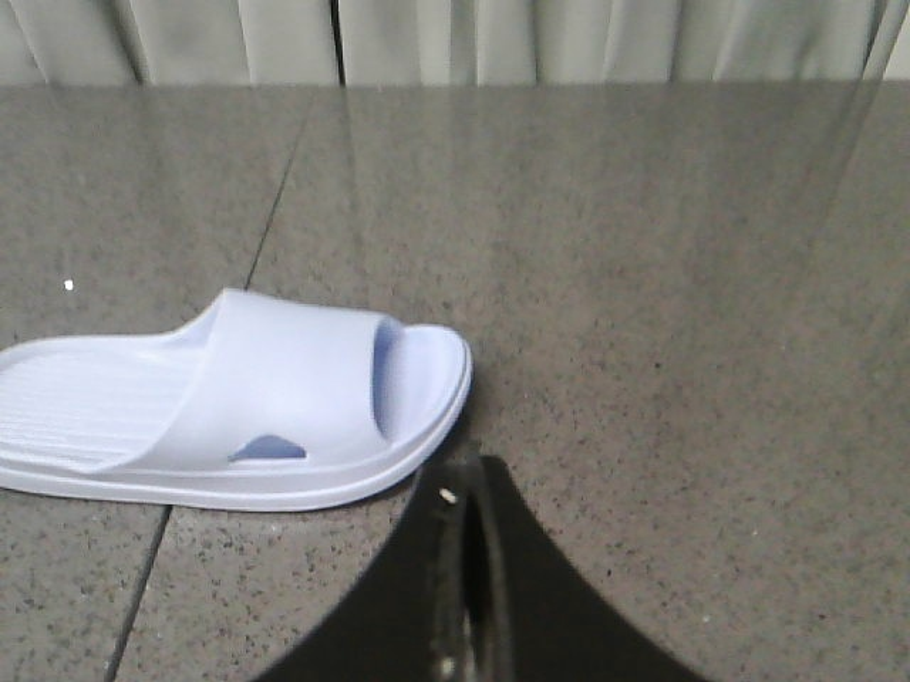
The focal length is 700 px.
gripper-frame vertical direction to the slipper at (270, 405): down
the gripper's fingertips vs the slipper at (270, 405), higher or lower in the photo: lower
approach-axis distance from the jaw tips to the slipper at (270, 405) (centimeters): 16.8
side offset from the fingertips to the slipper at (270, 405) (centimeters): 8.1 to the left
